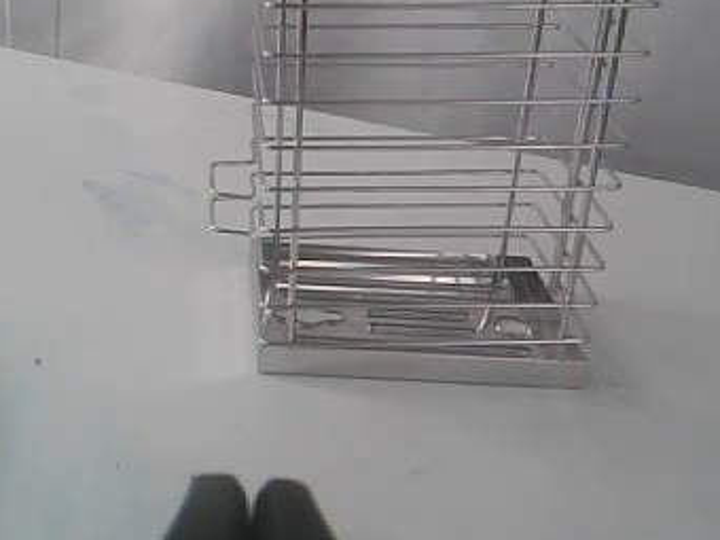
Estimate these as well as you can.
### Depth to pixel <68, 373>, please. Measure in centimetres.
Pixel <68, 373> sits about 43.6 cm away.

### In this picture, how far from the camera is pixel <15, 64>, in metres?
Roughly 0.774 m.

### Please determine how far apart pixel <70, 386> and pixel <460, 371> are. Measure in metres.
0.167 m

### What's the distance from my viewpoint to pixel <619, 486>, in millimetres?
It's about 405 mm away.

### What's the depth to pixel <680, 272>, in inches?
Estimated at 22.1 in.

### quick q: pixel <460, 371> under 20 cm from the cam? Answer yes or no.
No

